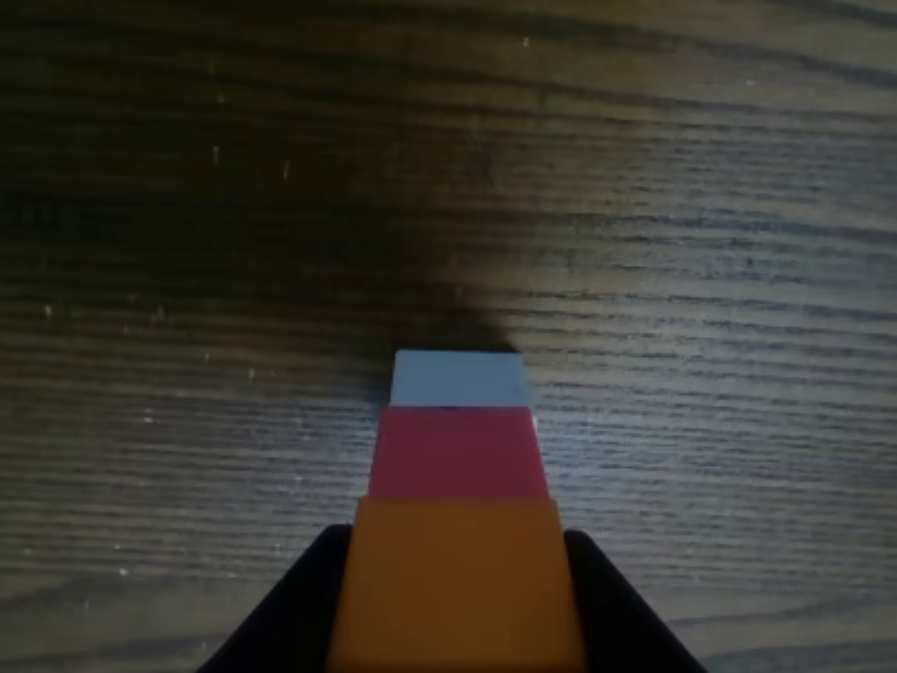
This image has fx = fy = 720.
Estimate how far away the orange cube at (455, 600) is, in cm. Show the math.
Real size ≈ 2.4 cm
Edge pixels: (340, 600), (573, 600)
Size in the image = 573 - 340 = 233 px
Depth = focal length · real size / size in the image = 720 · 2.4 / 233 = 7.4 cm
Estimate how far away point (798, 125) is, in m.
0.134
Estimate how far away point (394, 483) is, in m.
0.096
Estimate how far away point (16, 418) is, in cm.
15.1
